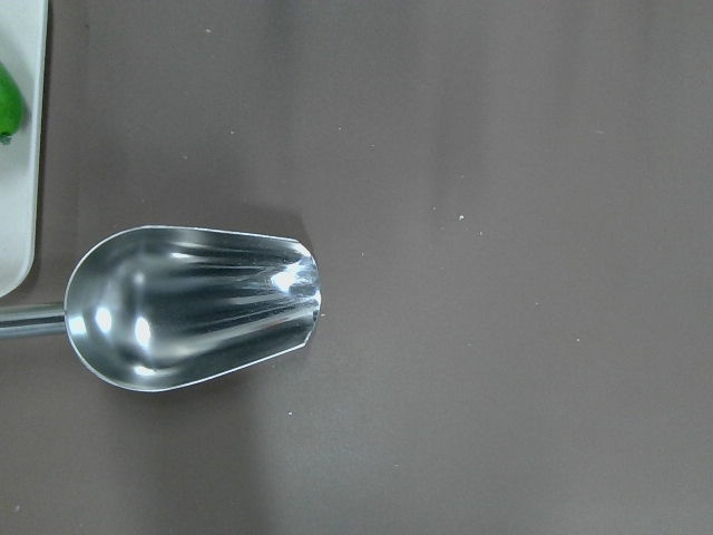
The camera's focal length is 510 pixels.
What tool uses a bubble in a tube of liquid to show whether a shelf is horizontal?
A spirit level
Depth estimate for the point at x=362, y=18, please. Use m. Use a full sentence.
The camera is separated from the point at x=362, y=18 by 0.329 m.
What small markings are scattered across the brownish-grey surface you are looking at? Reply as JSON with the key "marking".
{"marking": "small pale specks"}
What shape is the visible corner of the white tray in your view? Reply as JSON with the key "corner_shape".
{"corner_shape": "rounded"}
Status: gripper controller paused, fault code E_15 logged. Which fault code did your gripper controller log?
E_15
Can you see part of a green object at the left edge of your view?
Yes, part of a green object is visible at the left edge.
